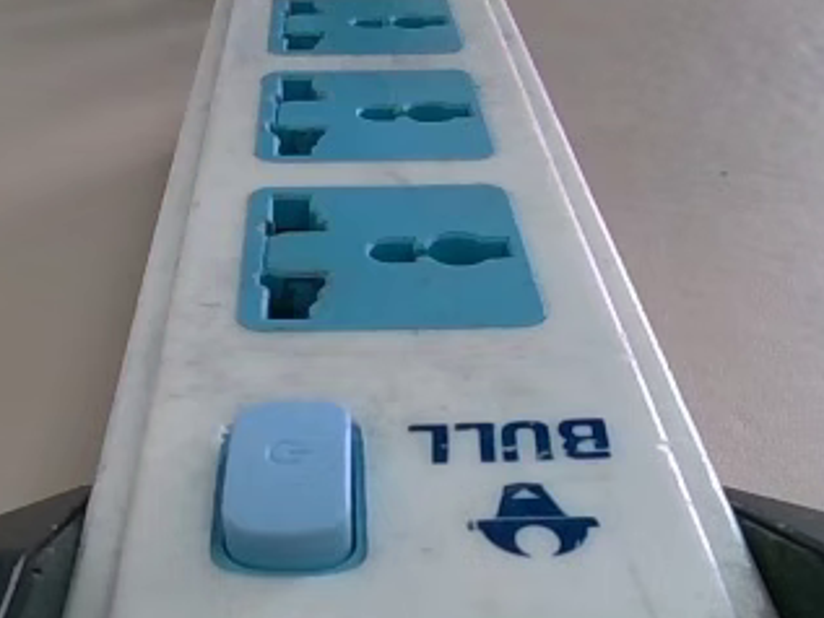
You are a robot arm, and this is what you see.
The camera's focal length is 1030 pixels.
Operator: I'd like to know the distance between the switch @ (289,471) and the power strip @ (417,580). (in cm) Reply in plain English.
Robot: A straight line from the switch @ (289,471) to the power strip @ (417,580) would be 1.4 cm long.
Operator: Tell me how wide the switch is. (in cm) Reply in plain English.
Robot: The width across the switch works out to 1.1 cm.
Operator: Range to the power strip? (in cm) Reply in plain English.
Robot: From the lens, the power strip is about 8.1 cm away.
